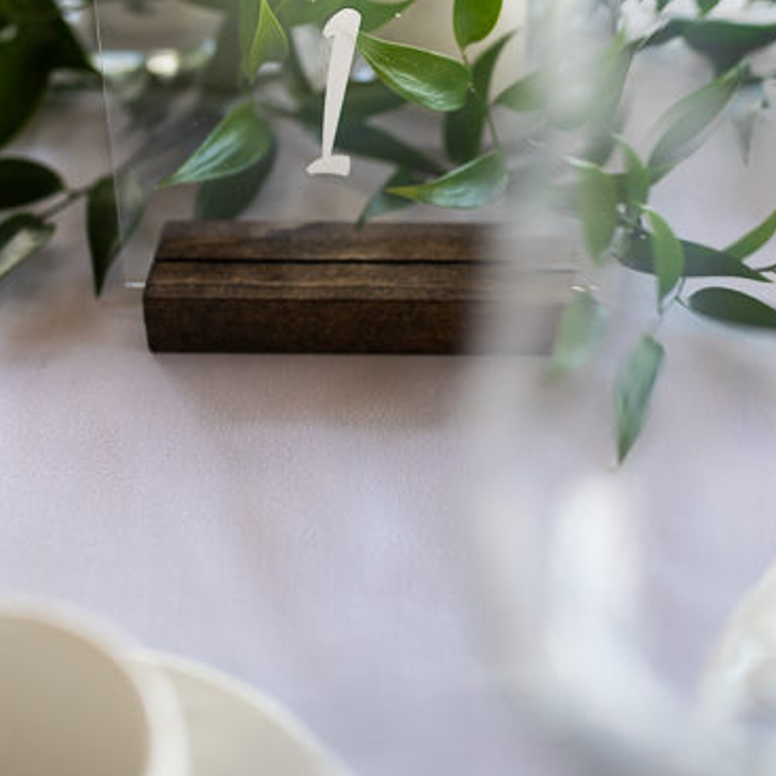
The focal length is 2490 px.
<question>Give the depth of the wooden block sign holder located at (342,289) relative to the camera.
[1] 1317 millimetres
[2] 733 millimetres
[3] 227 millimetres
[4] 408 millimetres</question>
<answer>[2]</answer>
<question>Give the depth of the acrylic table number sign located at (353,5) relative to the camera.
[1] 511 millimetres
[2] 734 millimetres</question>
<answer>[2]</answer>
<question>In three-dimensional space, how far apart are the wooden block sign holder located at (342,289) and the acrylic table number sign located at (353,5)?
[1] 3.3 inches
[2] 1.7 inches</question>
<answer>[1]</answer>
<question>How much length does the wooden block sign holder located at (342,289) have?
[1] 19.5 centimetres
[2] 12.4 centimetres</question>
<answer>[2]</answer>
